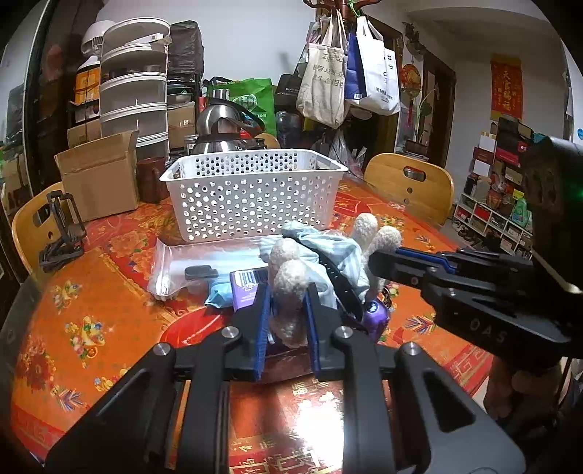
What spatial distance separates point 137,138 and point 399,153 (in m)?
2.264

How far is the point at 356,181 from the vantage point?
0.733 meters

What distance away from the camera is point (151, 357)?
5.9cm

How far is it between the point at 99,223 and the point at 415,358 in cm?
61.8

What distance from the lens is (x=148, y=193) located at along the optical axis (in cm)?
51.4

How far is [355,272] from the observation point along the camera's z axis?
0.145 meters

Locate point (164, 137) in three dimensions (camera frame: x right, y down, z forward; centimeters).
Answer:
(-39.1, -29.8, 60.4)

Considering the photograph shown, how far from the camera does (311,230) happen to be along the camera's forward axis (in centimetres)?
18.5

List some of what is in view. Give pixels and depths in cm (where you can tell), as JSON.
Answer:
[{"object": "white perforated plastic basket", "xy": [255, 204], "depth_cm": 33.7}, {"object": "orange patterned tabletop", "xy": [91, 292]}, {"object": "purple rectangular tissue pack", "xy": [248, 292], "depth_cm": 17.9}, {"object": "clear plastic bag", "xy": [182, 259]}]

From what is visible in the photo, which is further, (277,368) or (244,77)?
(244,77)

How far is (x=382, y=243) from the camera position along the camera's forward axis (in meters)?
0.144

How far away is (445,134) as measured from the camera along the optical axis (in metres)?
2.335

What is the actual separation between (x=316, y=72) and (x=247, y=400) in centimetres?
108.6

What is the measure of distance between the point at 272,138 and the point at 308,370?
3.664ft

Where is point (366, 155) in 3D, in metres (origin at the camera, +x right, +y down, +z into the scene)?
(0.419, -0.384, 1.065)

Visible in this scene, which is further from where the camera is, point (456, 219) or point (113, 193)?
point (456, 219)

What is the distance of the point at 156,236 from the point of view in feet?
1.255

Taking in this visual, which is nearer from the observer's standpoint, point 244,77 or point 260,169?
point 260,169
